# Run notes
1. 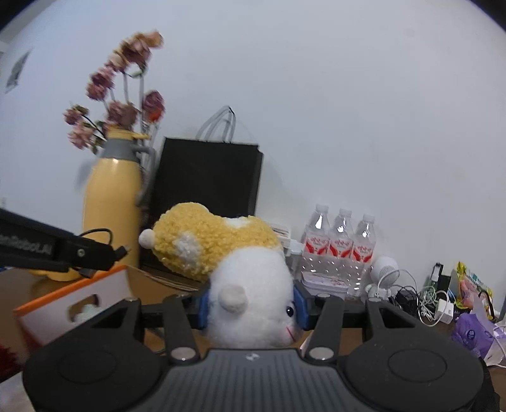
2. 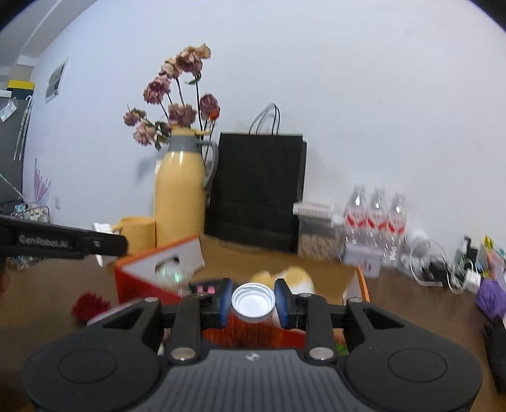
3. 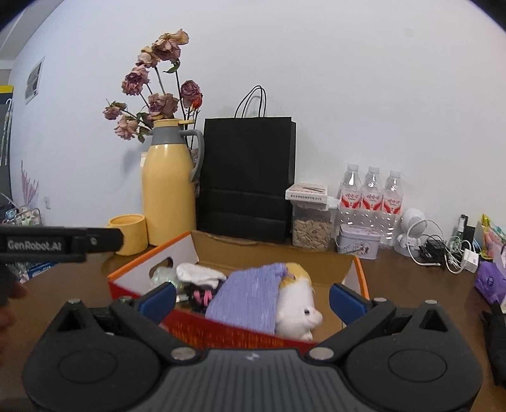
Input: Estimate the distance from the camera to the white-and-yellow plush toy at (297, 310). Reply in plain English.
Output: From where the picture was taken, the white-and-yellow plush toy at (297, 310) is about 268 millimeters away.
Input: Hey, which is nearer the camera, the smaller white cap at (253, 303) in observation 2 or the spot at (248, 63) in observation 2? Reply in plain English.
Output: In the depth comparison of the smaller white cap at (253, 303) in observation 2 and the spot at (248, 63) in observation 2, the closer one is the smaller white cap at (253, 303) in observation 2.
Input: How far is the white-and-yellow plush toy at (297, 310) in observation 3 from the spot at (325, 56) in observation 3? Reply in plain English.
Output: The distance of the white-and-yellow plush toy at (297, 310) in observation 3 from the spot at (325, 56) in observation 3 is about 676 millimeters.
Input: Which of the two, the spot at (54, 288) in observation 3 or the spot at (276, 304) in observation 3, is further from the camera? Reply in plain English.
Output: In terms of distance to the camera, between the spot at (54, 288) in observation 3 and the spot at (276, 304) in observation 3 the larger belongs to the spot at (54, 288) in observation 3.
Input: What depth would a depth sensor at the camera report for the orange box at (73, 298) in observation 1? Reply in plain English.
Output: From where the picture was taken, the orange box at (73, 298) in observation 1 is about 230 millimeters away.
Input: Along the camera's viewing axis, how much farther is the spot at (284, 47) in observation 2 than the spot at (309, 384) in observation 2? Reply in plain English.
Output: From the viewpoint, the spot at (284, 47) in observation 2 is farther than the spot at (309, 384) in observation 2 by approximately 572 millimeters.
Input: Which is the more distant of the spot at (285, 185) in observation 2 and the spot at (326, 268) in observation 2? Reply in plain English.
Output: Between the spot at (285, 185) in observation 2 and the spot at (326, 268) in observation 2, the one lying at greater depth is the spot at (285, 185) in observation 2.
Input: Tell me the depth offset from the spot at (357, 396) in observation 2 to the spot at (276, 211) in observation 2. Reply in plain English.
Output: Measured from the camera, the spot at (276, 211) in observation 2 sits behind the spot at (357, 396) in observation 2 by 574 millimeters.
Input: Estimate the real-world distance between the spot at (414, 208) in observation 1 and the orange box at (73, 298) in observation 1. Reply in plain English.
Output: Going straight from the spot at (414, 208) in observation 1 to the orange box at (73, 298) in observation 1 covers 766 millimeters.
